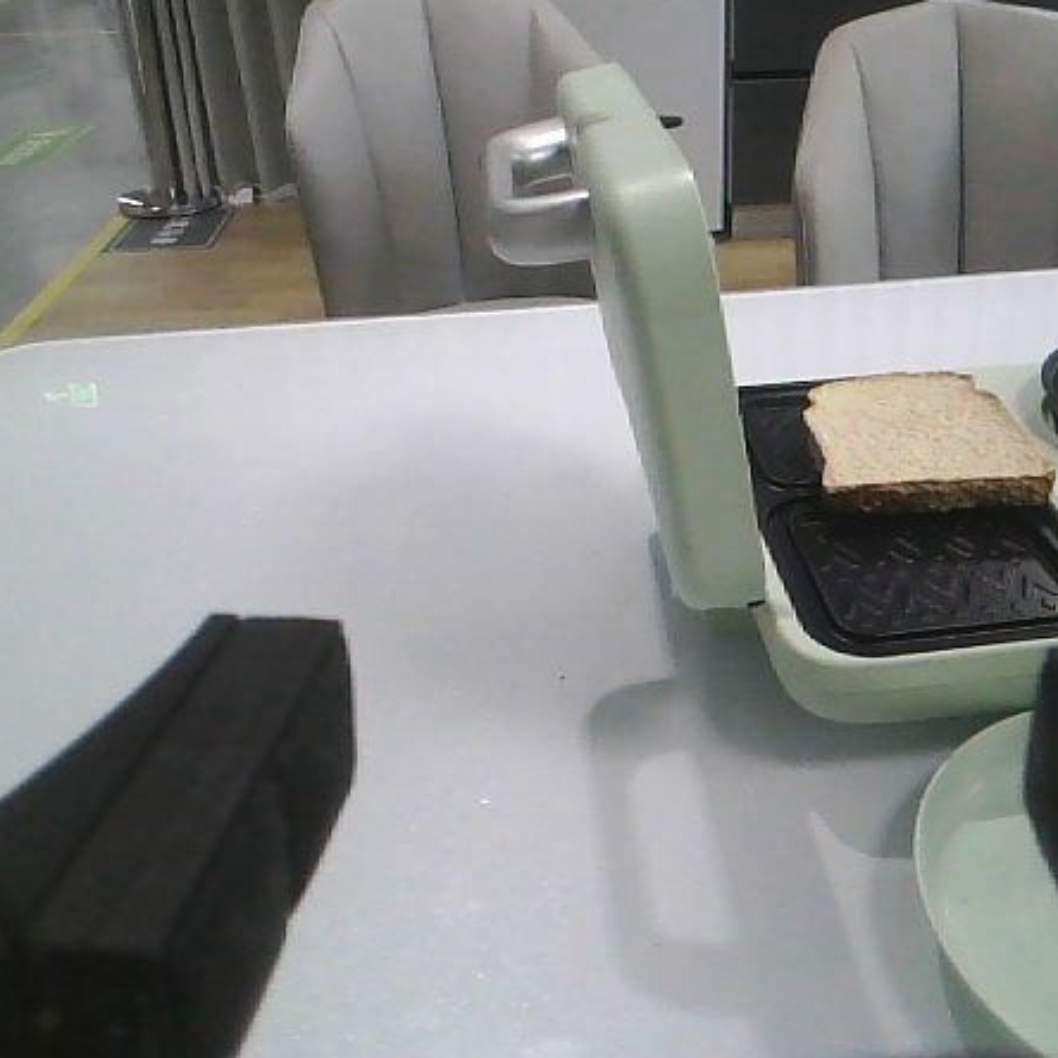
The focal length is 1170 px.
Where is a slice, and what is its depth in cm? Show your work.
Location: (909, 442)
Opposite edges: (817, 447), (1031, 437)
Apparent size = sqrt((1031 - 817)^2 + (447 - 437)^2) = 214 px
True size ≈ 10.5 cm
Depth = focal length * true size / apparent size = 1170 * 10.5 / 214 = 57.4 cm
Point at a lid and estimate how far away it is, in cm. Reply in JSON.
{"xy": [656, 268], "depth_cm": 35.5}
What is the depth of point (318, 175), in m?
1.560
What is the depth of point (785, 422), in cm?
63.0
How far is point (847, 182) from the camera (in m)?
1.379
